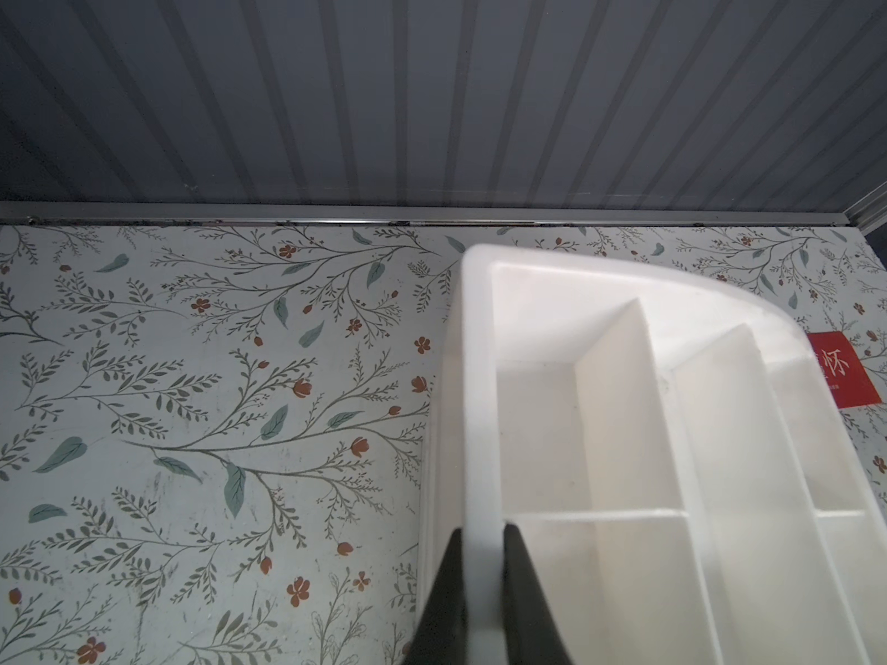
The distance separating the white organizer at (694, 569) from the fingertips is 80 mm.
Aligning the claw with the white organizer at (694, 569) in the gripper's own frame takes 71 mm right and 35 mm down.
